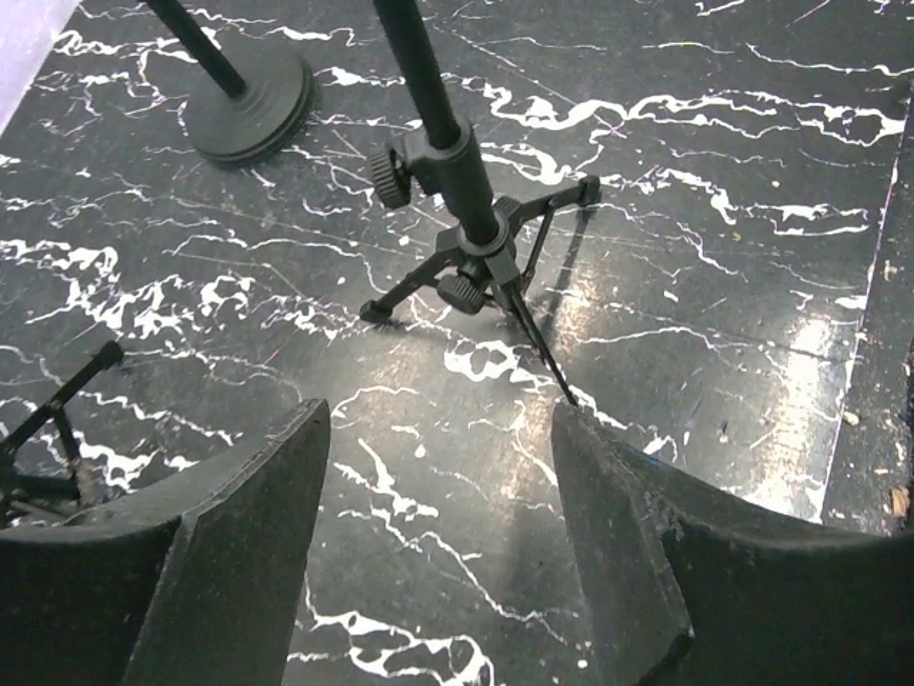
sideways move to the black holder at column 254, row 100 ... 0.143 meters left.
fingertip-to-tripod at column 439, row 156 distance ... 0.086 meters.
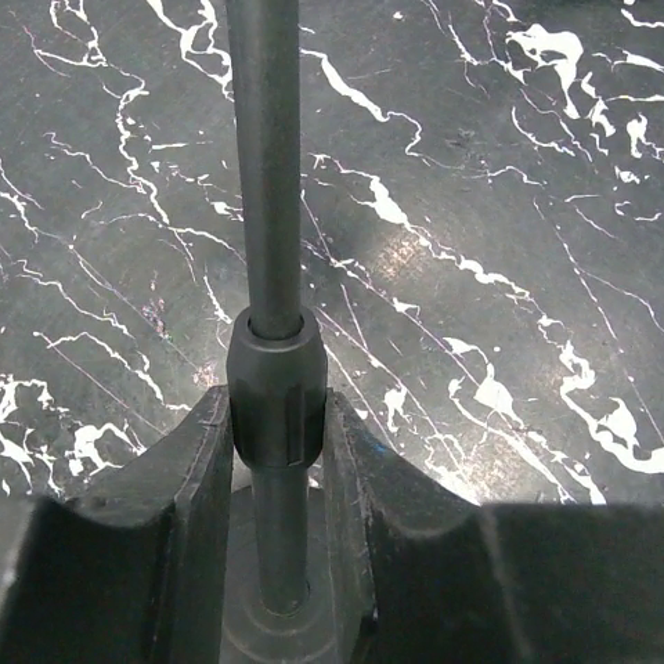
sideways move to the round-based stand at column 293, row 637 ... 0.005 meters right.
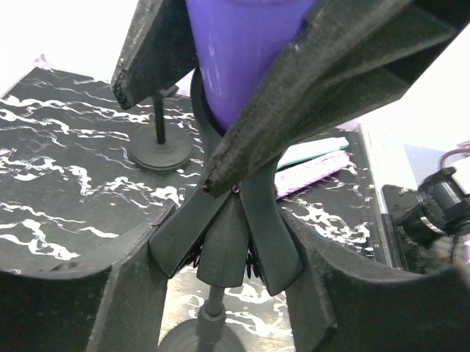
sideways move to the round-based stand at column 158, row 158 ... 0.120 meters left.
